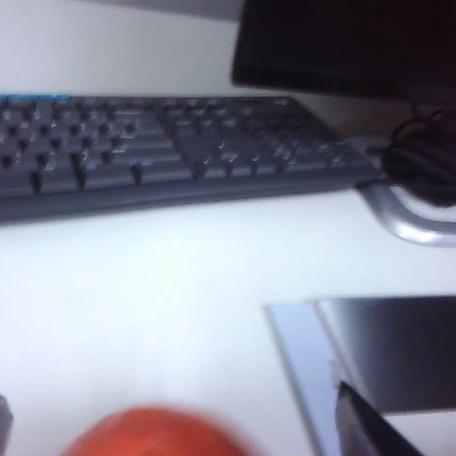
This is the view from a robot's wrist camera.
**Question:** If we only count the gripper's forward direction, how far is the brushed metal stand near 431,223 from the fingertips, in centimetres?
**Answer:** 21.7 cm ahead.

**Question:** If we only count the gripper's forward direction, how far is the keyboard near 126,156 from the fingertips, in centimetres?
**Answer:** 20.9 cm ahead.

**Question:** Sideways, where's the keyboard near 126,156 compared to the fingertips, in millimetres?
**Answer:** It's 48 mm to the left.

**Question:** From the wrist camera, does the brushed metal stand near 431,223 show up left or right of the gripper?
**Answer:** Right!

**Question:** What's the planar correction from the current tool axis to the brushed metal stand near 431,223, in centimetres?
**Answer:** You'd move 17.0 cm to the right and 7.1 cm down.

